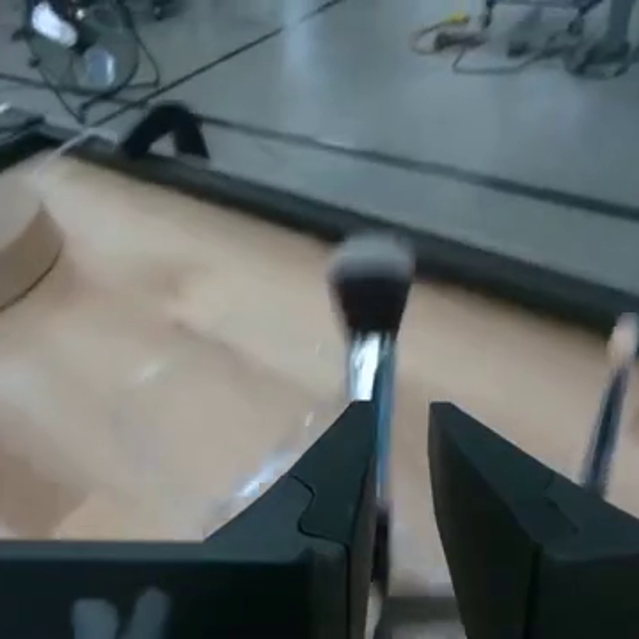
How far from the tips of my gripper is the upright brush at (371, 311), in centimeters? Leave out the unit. 4.3
